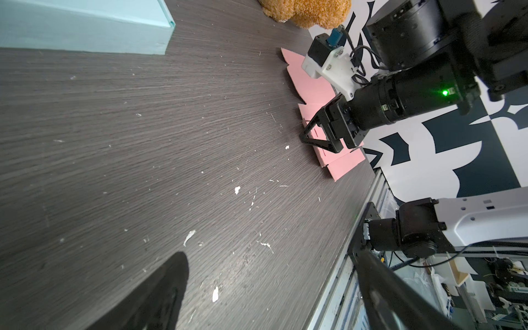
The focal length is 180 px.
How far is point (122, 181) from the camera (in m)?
0.164
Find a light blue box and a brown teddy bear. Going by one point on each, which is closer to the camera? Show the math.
Light blue box: at (85, 25), depth: about 15.6 cm
Brown teddy bear: at (325, 13), depth: about 41.1 cm
Compare the depths: 15.6 < 41.1
Closer to the camera: light blue box
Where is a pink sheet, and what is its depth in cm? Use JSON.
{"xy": [314, 90], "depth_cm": 47.7}
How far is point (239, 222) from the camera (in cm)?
22.9
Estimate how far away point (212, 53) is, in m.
0.285
